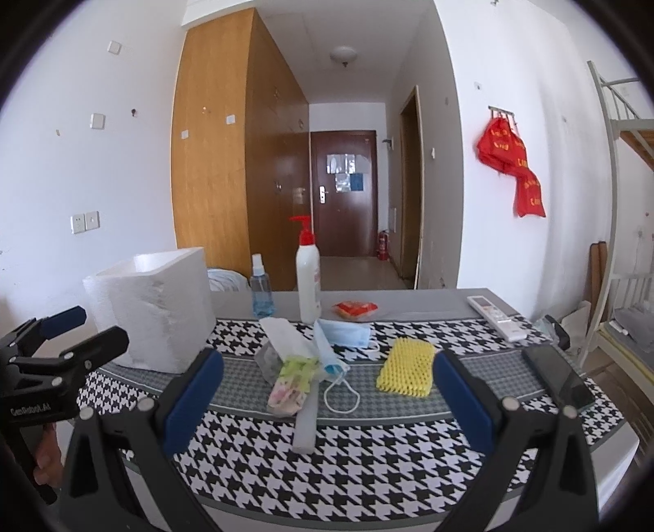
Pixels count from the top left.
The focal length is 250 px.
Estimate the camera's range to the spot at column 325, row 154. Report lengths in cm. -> It's about 357.5 cm away.
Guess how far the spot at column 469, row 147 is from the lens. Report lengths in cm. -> Estimated at 109.7 cm.
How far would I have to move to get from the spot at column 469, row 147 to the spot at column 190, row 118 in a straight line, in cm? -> Estimated: 177.1 cm.
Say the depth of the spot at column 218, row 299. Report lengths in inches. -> Roughly 23.5 in from the viewpoint.
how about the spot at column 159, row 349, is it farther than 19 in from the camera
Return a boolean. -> False
